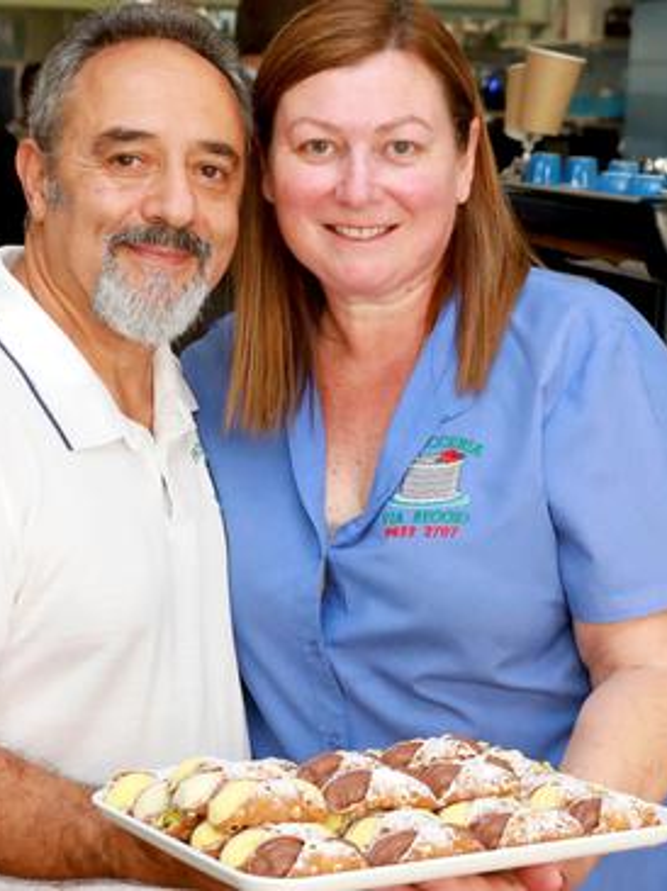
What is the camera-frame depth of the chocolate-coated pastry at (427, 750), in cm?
160.0
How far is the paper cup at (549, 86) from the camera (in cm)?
511.3
